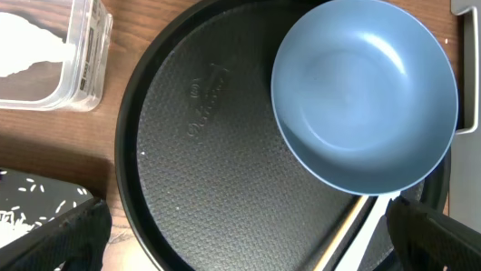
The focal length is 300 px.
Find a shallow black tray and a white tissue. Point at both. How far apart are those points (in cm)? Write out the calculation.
Shallow black tray: at (170, 155), depth ≈ 30.7 cm
White tissue: at (10, 44), depth ≈ 27.4 cm
Gap in the image plane ≈ 17.9 cm
Depth gap = 30.7 - 27.4 = 3.3 cm
Distance = sqrt(gap in the image plane^2 + depth gap^2) = sqrt(17.9^2 + 3.3^2) = 18.2 cm
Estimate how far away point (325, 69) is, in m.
0.34
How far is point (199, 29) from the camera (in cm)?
32.8
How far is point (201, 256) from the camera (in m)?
0.30
